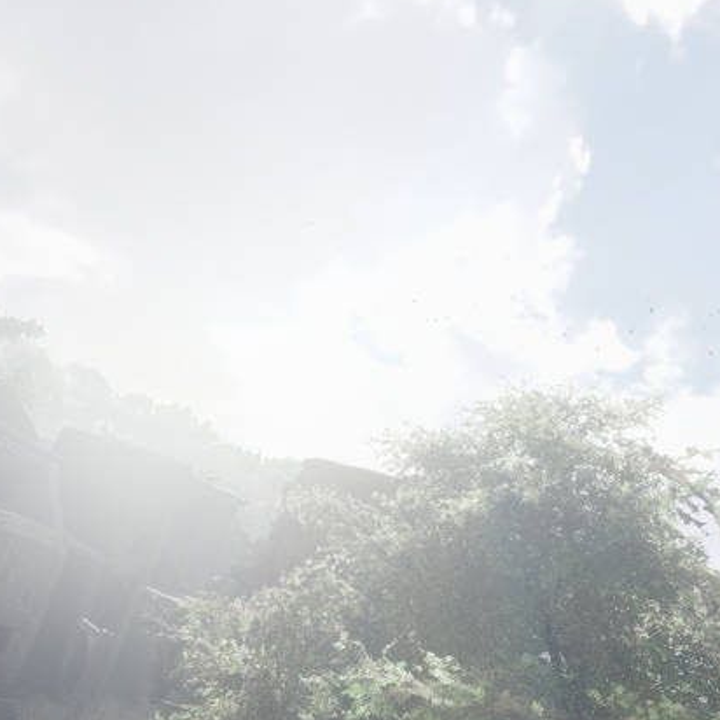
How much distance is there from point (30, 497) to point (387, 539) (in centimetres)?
2442

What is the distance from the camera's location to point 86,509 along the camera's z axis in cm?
2654

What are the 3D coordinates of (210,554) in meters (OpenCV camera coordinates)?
(-8.98, 11.50, 32.27)

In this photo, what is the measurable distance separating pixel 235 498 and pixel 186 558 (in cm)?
400

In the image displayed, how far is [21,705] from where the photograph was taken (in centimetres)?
1994

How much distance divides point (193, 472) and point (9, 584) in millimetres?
9923

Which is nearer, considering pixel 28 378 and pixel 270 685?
pixel 270 685

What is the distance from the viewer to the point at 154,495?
28072 millimetres

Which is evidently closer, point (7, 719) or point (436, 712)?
point (436, 712)

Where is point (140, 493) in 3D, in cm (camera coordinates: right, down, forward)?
(-1054, 639, 2554)

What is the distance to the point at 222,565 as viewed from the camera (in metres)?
32.9

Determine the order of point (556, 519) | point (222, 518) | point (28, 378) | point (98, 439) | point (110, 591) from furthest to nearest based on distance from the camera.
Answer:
point (28, 378) > point (222, 518) > point (98, 439) > point (110, 591) > point (556, 519)

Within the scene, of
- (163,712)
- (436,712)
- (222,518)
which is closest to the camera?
(436,712)

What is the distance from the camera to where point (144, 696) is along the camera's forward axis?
27034 mm

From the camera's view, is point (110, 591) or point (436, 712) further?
point (110, 591)

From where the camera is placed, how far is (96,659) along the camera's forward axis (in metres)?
13.6

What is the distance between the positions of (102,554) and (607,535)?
81.9 feet

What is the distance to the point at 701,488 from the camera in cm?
483

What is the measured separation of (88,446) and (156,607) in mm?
16421

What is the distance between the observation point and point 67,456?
29.6 metres

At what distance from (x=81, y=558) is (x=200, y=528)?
619 cm

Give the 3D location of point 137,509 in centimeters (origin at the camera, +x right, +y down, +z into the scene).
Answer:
(-1068, 712, 2547)

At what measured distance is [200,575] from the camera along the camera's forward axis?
3160cm
